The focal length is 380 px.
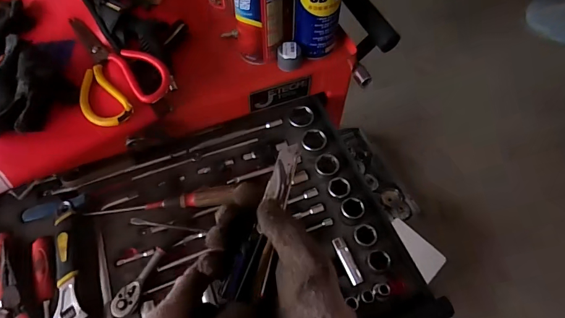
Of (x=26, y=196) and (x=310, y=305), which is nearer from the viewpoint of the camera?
(x=310, y=305)

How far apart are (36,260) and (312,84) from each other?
0.454 metres

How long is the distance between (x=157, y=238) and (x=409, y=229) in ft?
3.300

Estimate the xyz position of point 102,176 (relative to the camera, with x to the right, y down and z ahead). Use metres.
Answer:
(-0.277, 0.027, 0.573)

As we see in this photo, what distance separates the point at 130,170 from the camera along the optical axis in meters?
0.569

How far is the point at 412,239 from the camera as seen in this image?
1.288 m

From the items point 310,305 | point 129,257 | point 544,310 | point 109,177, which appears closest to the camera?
point 310,305

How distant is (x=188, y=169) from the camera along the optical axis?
0.569 meters

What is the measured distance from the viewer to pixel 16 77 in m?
0.459

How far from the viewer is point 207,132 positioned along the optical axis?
595 mm

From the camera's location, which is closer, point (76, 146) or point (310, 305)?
point (310, 305)

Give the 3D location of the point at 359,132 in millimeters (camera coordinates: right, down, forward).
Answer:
(354, -123, 1751)

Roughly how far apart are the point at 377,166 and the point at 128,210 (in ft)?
4.194

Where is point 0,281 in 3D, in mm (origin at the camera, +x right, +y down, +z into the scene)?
(-361, 156, 480)

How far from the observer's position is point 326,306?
0.309 m

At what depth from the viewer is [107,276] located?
0.492 metres

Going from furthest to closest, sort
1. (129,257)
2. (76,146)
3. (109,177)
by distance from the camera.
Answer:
(109,177) → (129,257) → (76,146)

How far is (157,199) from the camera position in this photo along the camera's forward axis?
559 millimetres

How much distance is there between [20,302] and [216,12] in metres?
0.485

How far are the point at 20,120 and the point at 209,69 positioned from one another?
24.8cm

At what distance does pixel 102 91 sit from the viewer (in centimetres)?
48.4

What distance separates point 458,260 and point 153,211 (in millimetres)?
1320

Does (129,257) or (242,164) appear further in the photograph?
(242,164)
